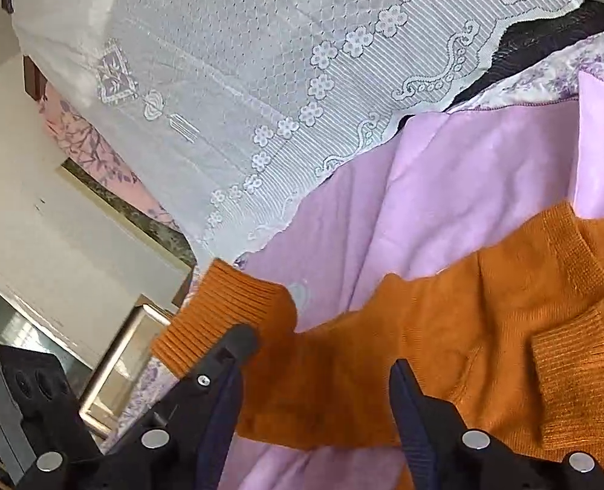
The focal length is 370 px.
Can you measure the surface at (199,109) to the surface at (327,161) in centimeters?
About 28.5 cm

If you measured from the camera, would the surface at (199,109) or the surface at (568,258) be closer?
The surface at (568,258)

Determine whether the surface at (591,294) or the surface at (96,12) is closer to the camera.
The surface at (591,294)

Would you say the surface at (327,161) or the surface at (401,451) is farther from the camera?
The surface at (327,161)

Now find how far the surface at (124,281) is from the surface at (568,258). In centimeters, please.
About 166.3 cm

